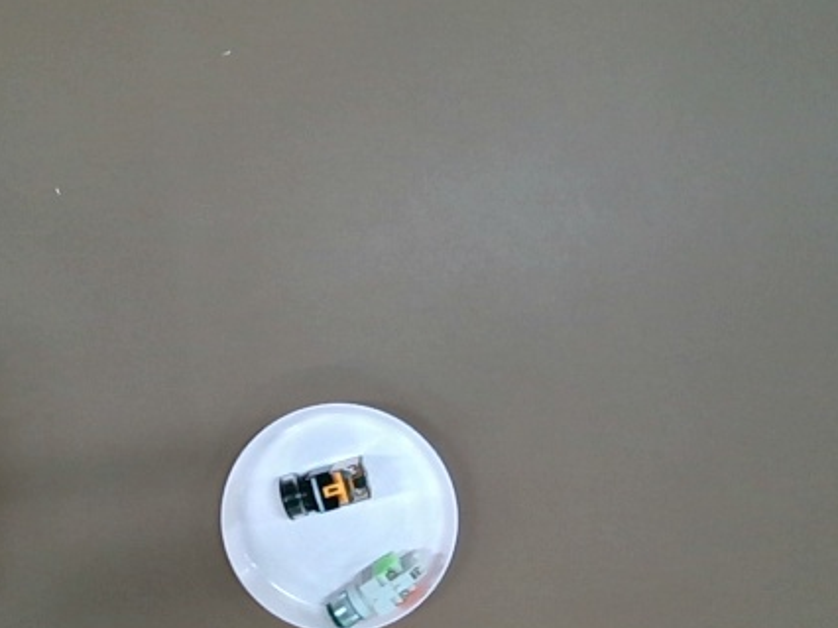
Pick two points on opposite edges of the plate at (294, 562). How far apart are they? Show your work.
Actual size ≈ 18.6 cm
Edge pixels: (221, 518), (457, 518)
Size in the image = 457 − 221 = 236 px
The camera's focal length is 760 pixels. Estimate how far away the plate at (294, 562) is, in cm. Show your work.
Distance from the camera = focal length × actual size ÷ size in the image = 760 × 18.6 ÷ 236 = 59.9 cm
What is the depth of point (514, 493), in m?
0.608
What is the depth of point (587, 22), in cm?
56.7
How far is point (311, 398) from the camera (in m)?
0.601
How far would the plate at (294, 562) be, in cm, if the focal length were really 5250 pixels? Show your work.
Distance from the camera = focal length × actual size ÷ size in the image = 5250 × 18.6 ÷ 236 = 413.8 cm
